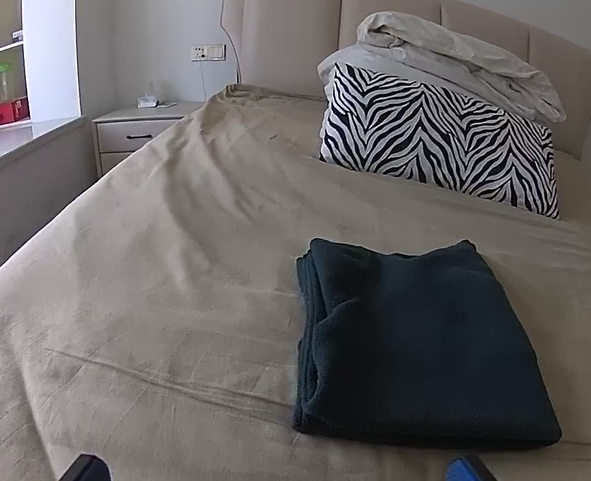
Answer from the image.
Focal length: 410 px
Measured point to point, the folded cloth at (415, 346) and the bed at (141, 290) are 27.8cm apart.
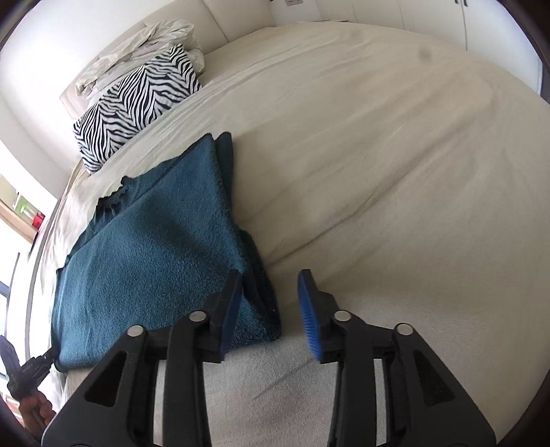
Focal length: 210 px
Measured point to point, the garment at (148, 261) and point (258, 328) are 13.7cm apart.
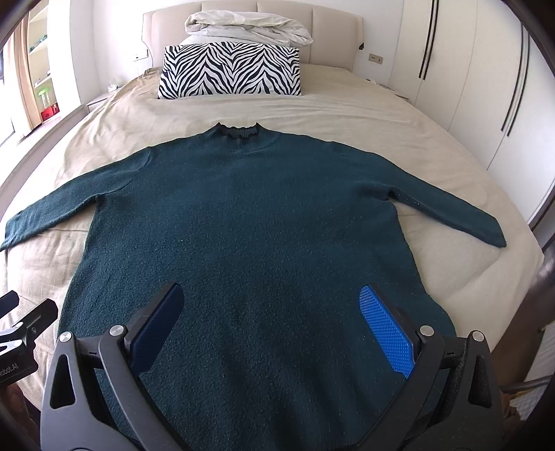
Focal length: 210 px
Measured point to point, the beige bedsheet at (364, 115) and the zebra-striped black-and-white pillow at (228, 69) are 53.2cm apart.
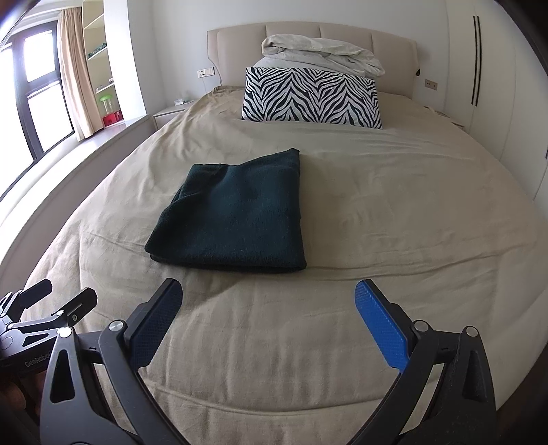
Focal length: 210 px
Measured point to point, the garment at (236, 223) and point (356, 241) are 21.4cm apart.
